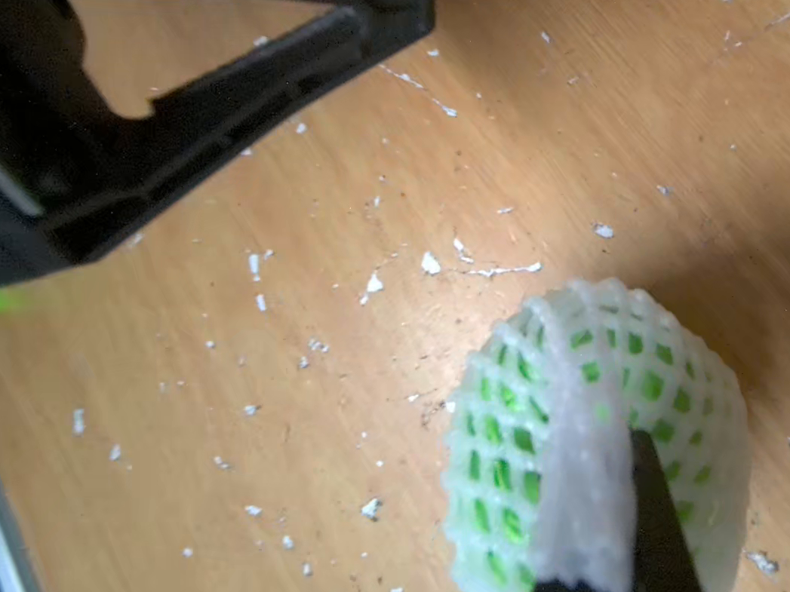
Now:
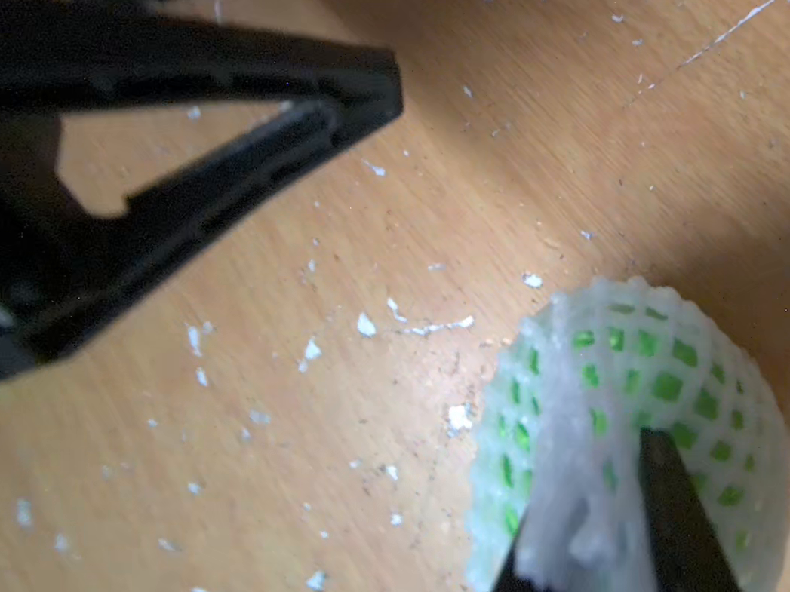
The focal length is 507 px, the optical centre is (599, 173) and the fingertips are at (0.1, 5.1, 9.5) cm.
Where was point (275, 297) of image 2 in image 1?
[338, 229]
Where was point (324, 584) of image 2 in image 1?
[378, 511]
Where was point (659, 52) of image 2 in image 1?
[748, 9]
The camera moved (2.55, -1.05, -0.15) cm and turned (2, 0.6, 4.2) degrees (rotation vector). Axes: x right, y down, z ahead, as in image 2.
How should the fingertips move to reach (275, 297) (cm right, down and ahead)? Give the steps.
In image 1: (338, 229)
Lens distortion: small
Corrected for the turn = (338, 229) rotated by (-2, -0.6, -4.2) degrees = (335, 267)
Disparity in x = 335 − 275 = 60 px
Pixels from centre = 335 − 599 = -264 px
Depth = (focal length × move right − pixels from centre × move ahead) ÷ disparity = (507 × 2.55 − (-264) × (-0.15)) ÷ 60 = (1292.85 − 39.6) ÷ 60 = 1253.25 ÷ 60 = 20.9 cm
Right of the camera ≈ -13.5 cm
Down from the camera ≈ 4.8 cm
Offset = (right, down, depth) − fingertips = (-13.5, 4.8, 20.9) − (0.1, 5.1, 9.5) = (-13.6, -0.3, 11.4) cm
Would the fingertips close on that exact spot? no
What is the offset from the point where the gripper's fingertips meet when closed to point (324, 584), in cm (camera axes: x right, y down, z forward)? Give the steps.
In image 1: (378, 511)
Lens distortion: small
Corrected for the turn = (378, 511) rotated by (-2, -0.6, -4.2) degrees = (393, 555)
Disparity in x = 393 − 324 = 69 px
Pixels from centre = 393 − 599 = -206 px
Depth = (focal length × move right − pixels from centre × move ahead) ÷ disparity = (507 × 2.55 − (-206) × (-0.15)) ÷ 69 = (1292.85 − 30.9) ÷ 69 = 1261.95 ÷ 69 = 18.3 cm
Right of the camera ≈ -10.0 cm
Down from the camera ≈ 13.9 cm
Offset = (right, down, depth) − fingertips = (-10.0, 13.9, 18.3) − (0.1, 5.1, 9.5) = (-10.1, 8.8, 8.8) cm
Would the fingertips close on that exact spot? no
